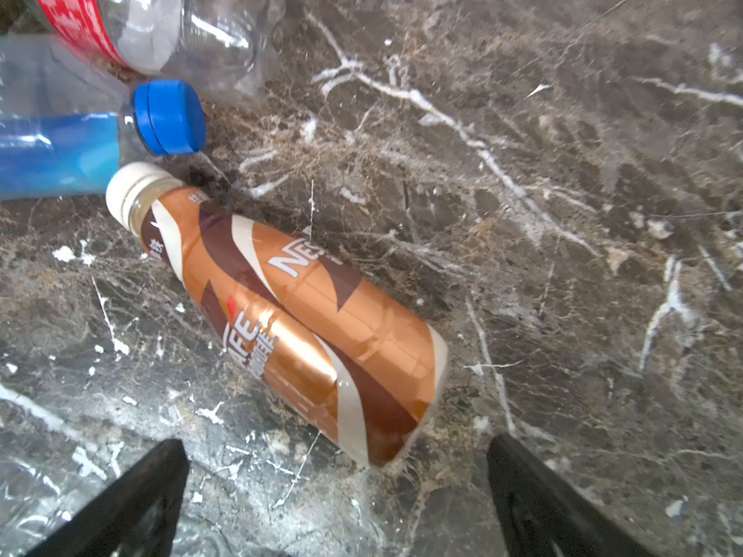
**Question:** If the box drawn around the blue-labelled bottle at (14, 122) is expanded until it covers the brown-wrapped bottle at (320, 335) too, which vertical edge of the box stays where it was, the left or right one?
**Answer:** left

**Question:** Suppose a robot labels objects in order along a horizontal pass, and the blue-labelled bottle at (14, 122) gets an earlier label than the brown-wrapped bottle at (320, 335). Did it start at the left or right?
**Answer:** left

